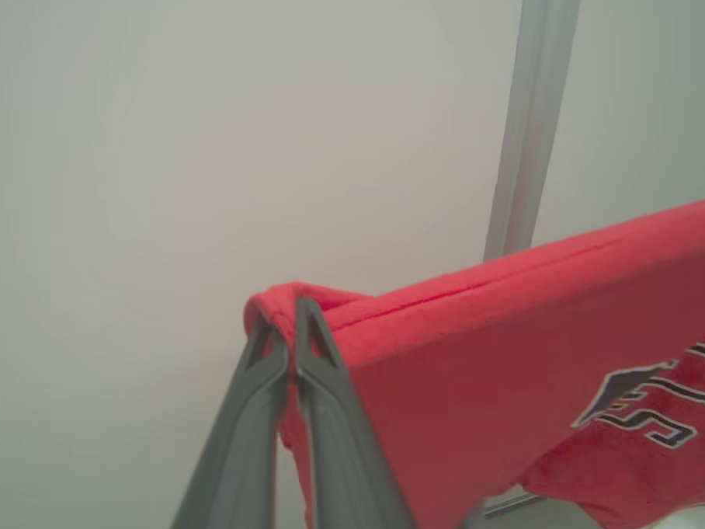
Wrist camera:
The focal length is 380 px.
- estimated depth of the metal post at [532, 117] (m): 0.442
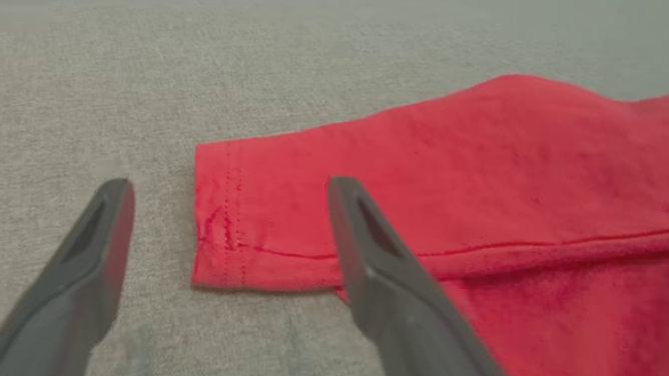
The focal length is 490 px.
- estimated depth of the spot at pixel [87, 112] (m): 0.204
